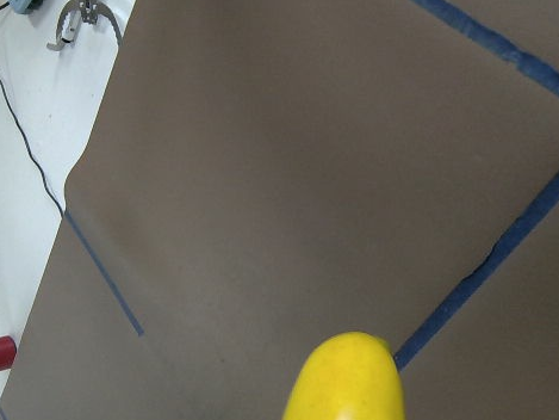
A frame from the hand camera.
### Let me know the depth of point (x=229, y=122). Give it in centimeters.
44.8 centimeters.

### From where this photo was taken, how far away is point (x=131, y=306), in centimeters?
56.6 centimeters.

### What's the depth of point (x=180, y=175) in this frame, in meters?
0.496 meters.

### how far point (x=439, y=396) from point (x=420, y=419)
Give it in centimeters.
2.2 centimeters.

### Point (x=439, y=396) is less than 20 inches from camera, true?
Yes.

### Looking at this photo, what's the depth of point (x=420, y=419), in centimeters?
34.3 centimeters.

